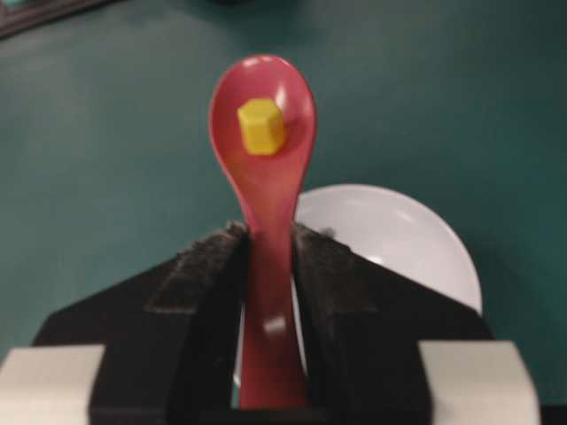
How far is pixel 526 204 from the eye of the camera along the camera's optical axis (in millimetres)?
404

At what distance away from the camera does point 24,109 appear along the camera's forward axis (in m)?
0.547

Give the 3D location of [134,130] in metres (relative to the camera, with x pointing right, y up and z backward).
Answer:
(-0.129, 0.080, -0.509)

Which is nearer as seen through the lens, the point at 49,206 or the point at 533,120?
the point at 533,120

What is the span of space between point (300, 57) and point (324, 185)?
12.8 cm

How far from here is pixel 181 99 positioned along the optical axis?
20.11 inches

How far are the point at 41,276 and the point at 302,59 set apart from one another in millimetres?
284

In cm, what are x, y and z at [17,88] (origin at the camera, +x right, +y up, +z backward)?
(-25.7, 13.0, -56.2)

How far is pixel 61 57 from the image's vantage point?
567 millimetres

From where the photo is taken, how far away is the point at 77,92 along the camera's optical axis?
541 millimetres

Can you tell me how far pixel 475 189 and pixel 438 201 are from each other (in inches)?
1.07

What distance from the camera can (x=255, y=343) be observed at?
153 mm

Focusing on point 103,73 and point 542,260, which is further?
point 103,73

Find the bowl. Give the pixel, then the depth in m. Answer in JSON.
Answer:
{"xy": [391, 240], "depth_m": 0.378}

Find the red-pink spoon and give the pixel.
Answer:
(263,177)

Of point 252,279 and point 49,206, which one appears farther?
point 49,206

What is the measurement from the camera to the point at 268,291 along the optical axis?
157 millimetres

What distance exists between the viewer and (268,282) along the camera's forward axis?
0.158 m

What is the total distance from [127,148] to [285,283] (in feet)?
1.250
